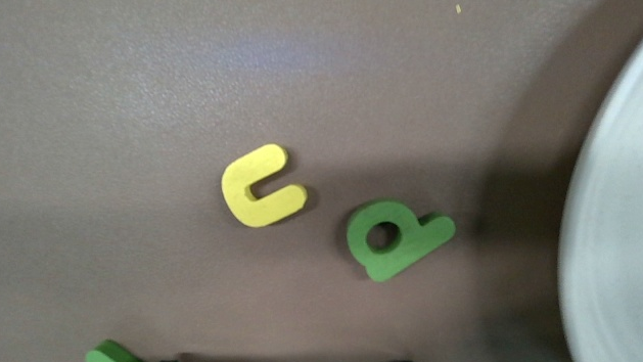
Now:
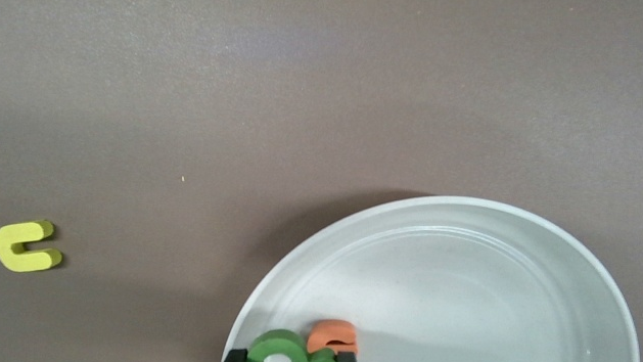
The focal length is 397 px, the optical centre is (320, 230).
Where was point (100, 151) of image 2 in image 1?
[329, 15]
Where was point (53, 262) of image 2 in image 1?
[305, 198]
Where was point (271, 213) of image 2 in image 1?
[607, 19]
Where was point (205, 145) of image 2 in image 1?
out of view
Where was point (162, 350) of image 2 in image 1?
[475, 288]
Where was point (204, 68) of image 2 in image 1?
out of view
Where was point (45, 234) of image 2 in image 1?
[286, 160]
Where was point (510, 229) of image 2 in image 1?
out of view
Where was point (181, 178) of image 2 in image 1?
[455, 14]
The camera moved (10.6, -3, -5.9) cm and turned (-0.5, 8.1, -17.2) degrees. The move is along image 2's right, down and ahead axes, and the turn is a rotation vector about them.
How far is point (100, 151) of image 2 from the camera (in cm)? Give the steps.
In image 1: (329, 15)
Lens distortion: small
With the camera's turn undone = (329, 15) rotated by (0.5, -8.1, 17.2) degrees = (337, 16)
Parallax in x = 337 - 100 = 237 px
Pixels from centre = 337 - 320 = 17 px
Depth = (focal length · move right - pixels from centre · move ahead) / parallax = (397 · 10.6 - 17 · (-5.9)) / 237 = (4208.2 - (-100.3)) / 237 = 4308.5 / 237 = 18.2 cm
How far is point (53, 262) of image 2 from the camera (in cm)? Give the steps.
In image 1: (305, 198)
Lens distortion: small
With the camera's turn undone = (305, 198) rotated by (0.5, -8.1, 17.2) degrees = (260, 183)
Parallax in x = 260 - 53 = 207 px
Pixels from centre = 260 - 320 = -60 px
Depth = (focal length · move right - pixels from centre · move ahead) / parallax = (397 · 10.6 - (-60) · (-5.9)) / 207 = (4208.2 - 354) / 207 = 3854.2 / 207 = 18.6 cm
